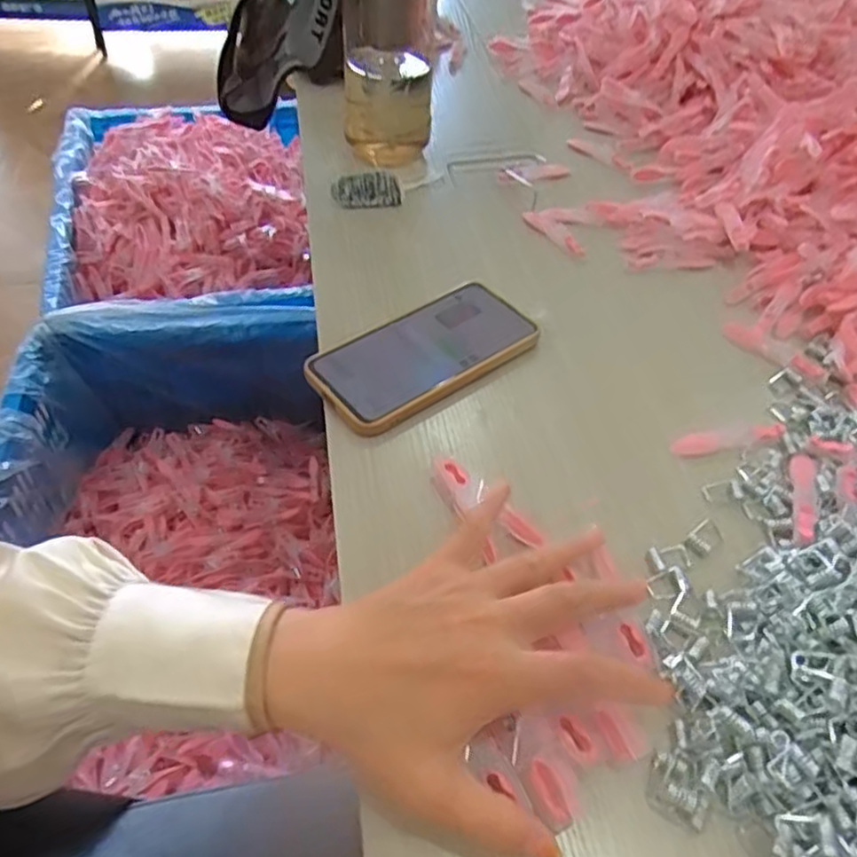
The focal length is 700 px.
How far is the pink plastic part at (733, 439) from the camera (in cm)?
45.5
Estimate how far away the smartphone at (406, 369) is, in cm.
48.0
